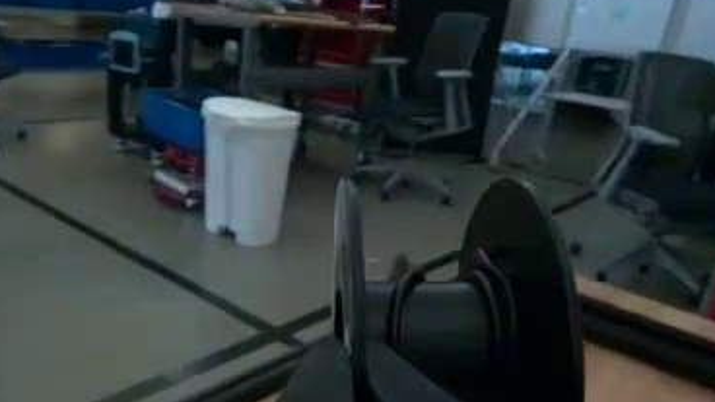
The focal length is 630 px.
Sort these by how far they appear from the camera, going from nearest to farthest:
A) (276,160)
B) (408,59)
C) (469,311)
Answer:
(469,311) < (276,160) < (408,59)

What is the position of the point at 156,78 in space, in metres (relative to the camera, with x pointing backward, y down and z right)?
(-3.788, -0.734, -1.220)

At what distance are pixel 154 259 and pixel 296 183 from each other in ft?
4.891

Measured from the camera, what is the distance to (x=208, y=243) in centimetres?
283.6

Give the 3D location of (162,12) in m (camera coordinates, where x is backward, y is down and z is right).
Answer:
(-3.549, -1.049, -1.101)

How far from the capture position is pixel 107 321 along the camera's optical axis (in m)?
2.053

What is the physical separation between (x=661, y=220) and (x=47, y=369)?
263.4cm

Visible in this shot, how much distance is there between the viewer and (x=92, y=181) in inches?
137.82

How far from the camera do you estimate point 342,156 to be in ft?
15.578

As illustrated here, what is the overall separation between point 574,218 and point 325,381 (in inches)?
156.96

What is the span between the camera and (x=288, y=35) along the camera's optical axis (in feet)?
13.021

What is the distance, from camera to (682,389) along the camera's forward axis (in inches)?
23.57

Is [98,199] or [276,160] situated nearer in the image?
[276,160]

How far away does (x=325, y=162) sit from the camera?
14.776 ft

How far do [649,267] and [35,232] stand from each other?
9.338ft

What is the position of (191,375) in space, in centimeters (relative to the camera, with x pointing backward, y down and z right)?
(-182.2, 52.6, -50.3)

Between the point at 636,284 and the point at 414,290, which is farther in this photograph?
the point at 636,284

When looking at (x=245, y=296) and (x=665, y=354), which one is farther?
(x=245, y=296)

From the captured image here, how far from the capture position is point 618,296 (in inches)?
30.68

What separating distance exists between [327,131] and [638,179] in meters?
2.506

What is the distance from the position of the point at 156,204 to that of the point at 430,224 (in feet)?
4.796

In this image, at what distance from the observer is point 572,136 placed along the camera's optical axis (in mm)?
5130

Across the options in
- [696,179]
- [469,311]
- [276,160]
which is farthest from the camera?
[696,179]
